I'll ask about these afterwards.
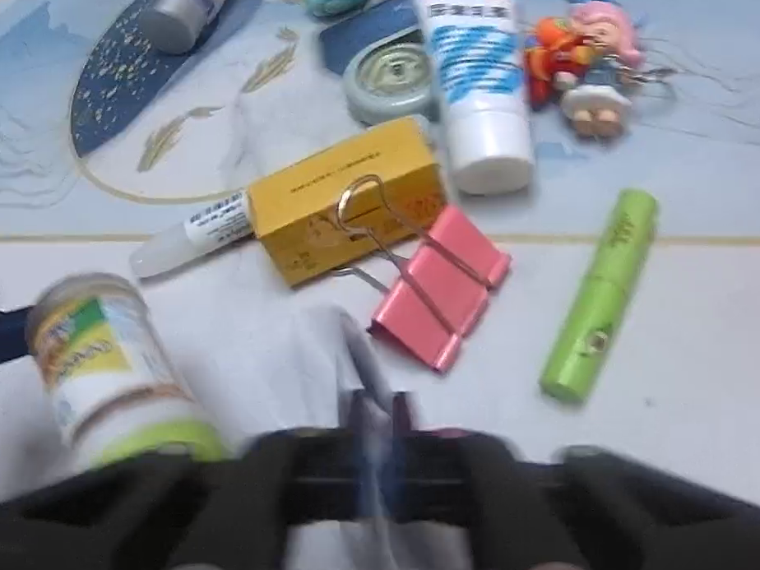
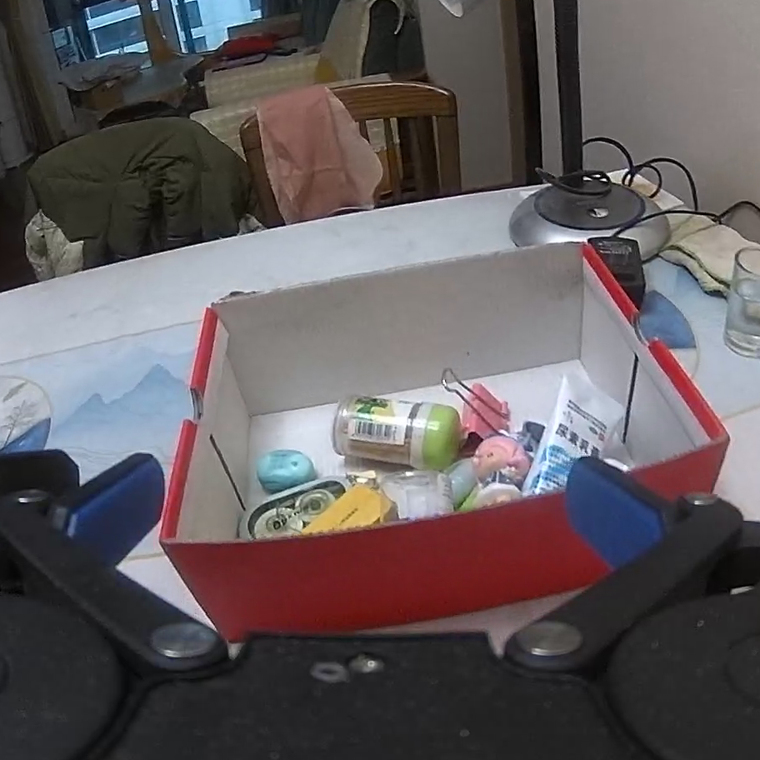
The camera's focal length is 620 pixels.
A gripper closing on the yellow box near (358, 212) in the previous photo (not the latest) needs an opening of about 4.3 cm.
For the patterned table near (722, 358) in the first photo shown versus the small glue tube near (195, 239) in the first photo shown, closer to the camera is the patterned table.
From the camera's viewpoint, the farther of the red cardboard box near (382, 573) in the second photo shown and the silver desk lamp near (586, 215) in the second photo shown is the silver desk lamp.
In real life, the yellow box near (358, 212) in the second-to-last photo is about 7.0 cm long.
